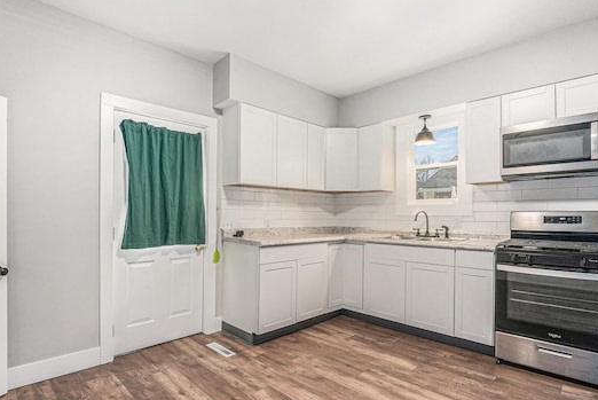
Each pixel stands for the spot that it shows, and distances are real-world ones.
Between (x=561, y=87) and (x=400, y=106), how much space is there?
1534 mm

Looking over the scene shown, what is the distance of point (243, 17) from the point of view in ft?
9.12

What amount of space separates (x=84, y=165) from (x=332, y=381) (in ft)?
8.43

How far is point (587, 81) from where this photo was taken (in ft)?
9.03

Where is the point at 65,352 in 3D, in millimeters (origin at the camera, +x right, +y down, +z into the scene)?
(-1814, 1188, 2529)

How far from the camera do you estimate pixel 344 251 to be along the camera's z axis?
3942 millimetres

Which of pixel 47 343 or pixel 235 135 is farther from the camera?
pixel 235 135

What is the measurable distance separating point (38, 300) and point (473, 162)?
3.91m

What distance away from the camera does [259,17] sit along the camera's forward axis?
278 centimetres

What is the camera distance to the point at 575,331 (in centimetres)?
236

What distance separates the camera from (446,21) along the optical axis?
2.79 meters

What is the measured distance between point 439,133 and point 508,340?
2398 mm

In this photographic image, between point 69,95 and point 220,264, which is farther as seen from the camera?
point 220,264

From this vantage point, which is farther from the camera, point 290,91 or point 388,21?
point 290,91

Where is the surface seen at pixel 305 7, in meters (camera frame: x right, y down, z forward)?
(0.05, -1.48, 2.64)

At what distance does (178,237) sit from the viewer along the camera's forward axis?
10.5 feet

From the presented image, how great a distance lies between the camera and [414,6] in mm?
2597

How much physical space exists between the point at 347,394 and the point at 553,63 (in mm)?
3214

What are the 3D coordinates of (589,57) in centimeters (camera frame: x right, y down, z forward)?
(238, -116, 278)

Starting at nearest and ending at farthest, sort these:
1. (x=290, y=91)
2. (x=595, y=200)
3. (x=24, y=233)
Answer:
1. (x=24, y=233)
2. (x=595, y=200)
3. (x=290, y=91)

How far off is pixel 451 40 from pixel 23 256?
3932mm

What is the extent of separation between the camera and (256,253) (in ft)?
10.3

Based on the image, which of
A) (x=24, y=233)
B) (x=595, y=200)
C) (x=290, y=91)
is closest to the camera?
(x=24, y=233)
